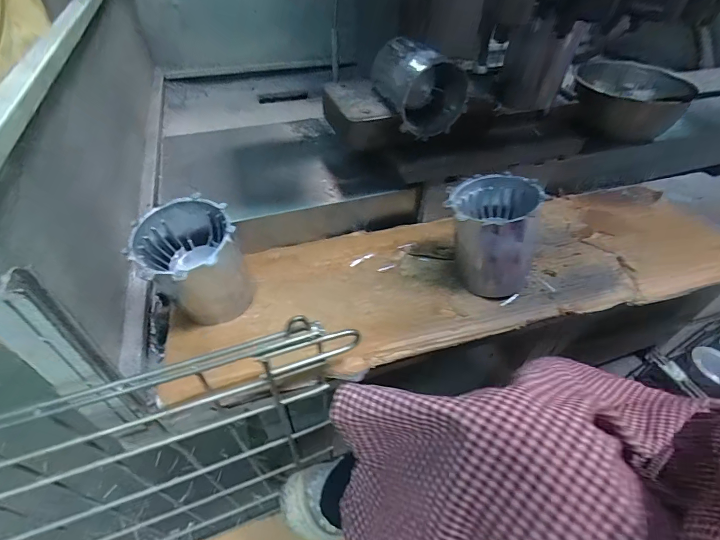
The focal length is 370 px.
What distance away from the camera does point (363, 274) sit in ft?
1.55

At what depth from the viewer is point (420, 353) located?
1.294ft

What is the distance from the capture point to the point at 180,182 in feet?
1.67

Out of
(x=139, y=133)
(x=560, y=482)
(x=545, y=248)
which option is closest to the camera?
(x=560, y=482)

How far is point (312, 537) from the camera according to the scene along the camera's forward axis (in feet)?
1.56

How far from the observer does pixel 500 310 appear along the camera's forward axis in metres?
0.43

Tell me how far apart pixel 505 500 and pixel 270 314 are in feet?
0.94

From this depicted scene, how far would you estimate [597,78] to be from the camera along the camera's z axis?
624mm

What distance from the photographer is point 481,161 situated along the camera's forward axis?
513mm

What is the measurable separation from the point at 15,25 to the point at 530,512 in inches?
54.31

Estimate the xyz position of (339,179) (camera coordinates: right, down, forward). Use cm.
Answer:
(-2.9, -12.8, 52.7)

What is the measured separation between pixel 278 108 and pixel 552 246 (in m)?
0.76

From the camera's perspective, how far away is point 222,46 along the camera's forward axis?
3.443 ft

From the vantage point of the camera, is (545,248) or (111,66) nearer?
(545,248)

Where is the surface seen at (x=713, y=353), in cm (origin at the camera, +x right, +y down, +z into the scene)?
(68.7, 16.2, 72.2)

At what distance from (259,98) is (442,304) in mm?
845

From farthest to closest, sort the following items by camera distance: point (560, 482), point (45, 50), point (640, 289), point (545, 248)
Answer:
point (545, 248) → point (640, 289) → point (45, 50) → point (560, 482)

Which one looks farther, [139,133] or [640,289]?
[139,133]

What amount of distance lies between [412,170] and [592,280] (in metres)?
0.27

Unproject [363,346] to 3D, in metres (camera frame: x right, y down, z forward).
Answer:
(0.004, 0.081, 0.393)

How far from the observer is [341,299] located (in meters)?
0.45

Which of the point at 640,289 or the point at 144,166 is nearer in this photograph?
the point at 640,289

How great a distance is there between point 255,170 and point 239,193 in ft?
0.19
